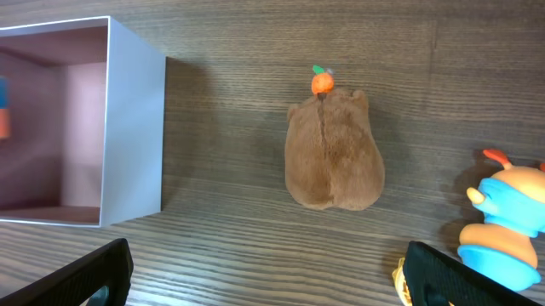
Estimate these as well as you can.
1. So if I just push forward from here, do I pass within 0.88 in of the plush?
No.
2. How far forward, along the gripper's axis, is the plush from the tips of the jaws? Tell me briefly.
Roughly 4.5 in.
